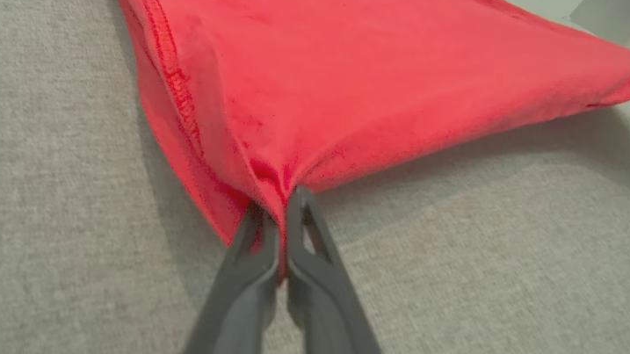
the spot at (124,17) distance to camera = 0.188m
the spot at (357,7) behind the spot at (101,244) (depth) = 0.140m
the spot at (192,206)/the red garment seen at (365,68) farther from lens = the red garment seen at (365,68)
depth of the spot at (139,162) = 0.141m
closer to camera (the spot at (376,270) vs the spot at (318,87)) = the spot at (376,270)
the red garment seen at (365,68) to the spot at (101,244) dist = 0.147m
